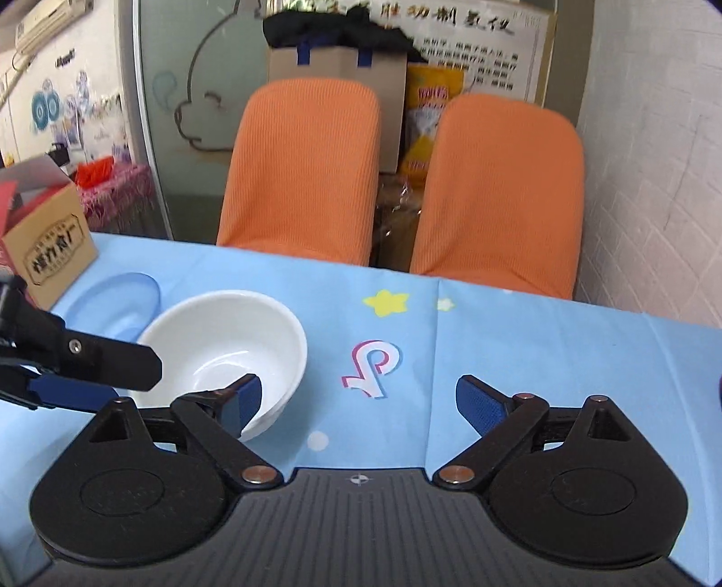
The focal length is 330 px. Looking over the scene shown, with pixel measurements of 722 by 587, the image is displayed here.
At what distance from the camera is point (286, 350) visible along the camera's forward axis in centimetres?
20.2

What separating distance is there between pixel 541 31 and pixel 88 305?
125.1 centimetres

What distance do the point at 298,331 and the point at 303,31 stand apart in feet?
3.115

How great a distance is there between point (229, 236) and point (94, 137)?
1442 mm

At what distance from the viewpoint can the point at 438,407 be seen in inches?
8.23

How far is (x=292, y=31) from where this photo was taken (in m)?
0.737

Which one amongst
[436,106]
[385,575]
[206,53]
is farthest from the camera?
[206,53]

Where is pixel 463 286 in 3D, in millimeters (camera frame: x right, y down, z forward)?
(94, -7, 306)

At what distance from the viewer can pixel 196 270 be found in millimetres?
310

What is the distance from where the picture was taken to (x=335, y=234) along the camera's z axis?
700 millimetres

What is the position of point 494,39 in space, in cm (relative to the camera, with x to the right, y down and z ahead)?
(41.5, -79.8, 76.9)

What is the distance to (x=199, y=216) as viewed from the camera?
147.4 centimetres

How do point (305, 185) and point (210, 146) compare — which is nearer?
point (305, 185)

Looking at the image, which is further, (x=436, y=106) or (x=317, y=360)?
(x=436, y=106)

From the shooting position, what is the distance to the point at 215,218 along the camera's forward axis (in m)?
1.468

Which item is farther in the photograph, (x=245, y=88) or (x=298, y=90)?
(x=245, y=88)

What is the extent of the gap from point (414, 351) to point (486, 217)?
519 mm

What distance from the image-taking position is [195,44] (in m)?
0.952

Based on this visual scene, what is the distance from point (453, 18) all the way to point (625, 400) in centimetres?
109.7

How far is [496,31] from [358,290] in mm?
1021

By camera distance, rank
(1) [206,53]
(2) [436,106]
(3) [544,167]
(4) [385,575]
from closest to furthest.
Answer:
(4) [385,575] → (3) [544,167] → (2) [436,106] → (1) [206,53]

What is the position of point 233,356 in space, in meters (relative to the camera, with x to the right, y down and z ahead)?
(-0.094, 0.045, 0.229)

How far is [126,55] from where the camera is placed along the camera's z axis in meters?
0.977
